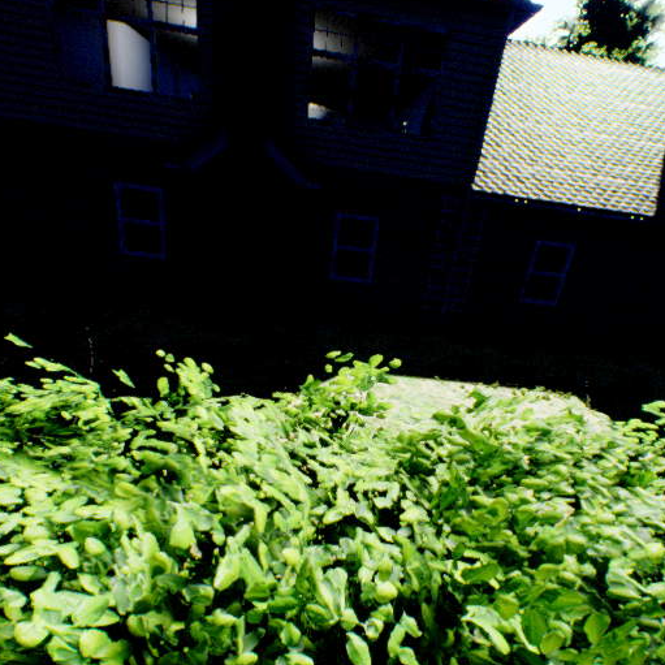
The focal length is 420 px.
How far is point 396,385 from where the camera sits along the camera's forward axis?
303 inches

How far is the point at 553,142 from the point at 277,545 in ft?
41.0

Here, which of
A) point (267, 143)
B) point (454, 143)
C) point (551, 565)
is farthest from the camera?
point (454, 143)

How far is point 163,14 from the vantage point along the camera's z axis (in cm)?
1248

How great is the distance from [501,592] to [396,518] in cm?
72

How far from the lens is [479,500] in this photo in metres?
1.60

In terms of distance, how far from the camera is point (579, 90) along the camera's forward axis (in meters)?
12.3

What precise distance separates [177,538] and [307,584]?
44cm

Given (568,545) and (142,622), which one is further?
(568,545)

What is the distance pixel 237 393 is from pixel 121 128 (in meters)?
6.76

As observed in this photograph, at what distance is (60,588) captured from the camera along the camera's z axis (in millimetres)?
1439

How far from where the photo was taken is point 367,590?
3.98ft

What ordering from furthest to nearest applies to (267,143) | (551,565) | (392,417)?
(267,143) > (392,417) > (551,565)

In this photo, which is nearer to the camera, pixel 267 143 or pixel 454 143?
pixel 267 143

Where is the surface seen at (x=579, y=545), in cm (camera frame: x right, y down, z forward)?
(90, 78, 140)

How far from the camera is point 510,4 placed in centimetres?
842

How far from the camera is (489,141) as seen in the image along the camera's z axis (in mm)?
10663

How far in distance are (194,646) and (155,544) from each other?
0.51m

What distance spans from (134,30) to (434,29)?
10614 mm

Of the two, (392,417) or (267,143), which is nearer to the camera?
(392,417)

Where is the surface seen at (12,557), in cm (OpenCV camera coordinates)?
(-97, 69, 128)

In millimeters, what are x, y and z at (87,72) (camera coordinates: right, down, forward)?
(-7295, -7739, 13736)

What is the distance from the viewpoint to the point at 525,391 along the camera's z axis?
803cm
